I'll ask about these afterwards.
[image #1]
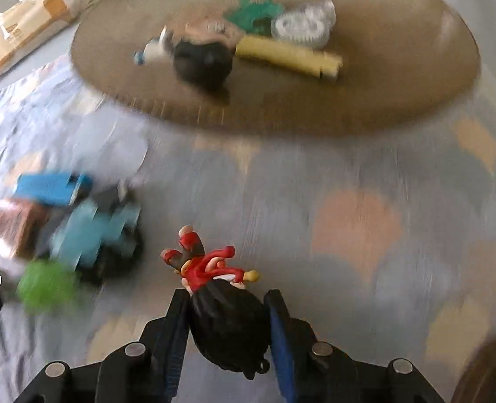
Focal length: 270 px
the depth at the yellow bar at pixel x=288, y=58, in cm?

17.9 cm

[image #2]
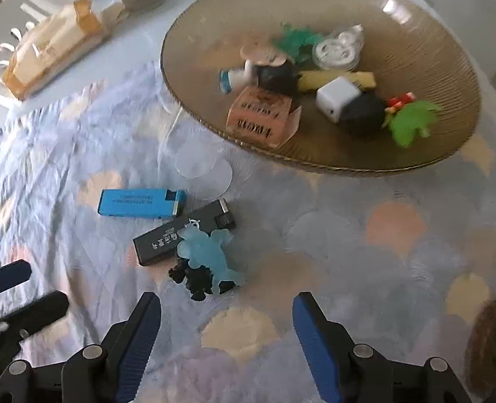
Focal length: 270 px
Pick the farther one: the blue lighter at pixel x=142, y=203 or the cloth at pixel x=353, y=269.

The blue lighter

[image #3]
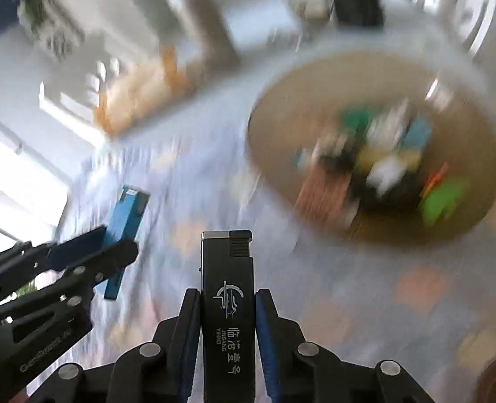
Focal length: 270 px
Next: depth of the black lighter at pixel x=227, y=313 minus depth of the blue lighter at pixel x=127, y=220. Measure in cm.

-5.8 cm

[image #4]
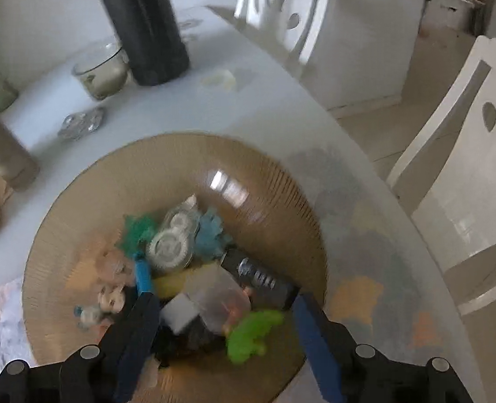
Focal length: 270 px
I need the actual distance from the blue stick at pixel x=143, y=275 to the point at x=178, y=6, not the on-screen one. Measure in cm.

84.3 cm

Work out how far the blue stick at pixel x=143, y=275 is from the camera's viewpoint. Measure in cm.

21.8 cm

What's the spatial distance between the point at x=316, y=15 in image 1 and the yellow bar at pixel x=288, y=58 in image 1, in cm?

6.6 cm

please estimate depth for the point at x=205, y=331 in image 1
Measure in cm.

9.8 cm

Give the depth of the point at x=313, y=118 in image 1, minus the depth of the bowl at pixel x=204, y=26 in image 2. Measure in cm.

-6.7 cm

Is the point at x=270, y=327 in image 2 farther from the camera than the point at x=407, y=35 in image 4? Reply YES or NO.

NO

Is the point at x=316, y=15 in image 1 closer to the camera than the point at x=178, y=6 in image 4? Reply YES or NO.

YES

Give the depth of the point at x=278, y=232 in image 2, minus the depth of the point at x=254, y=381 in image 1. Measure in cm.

8.5 cm

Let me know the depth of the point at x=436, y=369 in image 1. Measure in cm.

10.3 cm

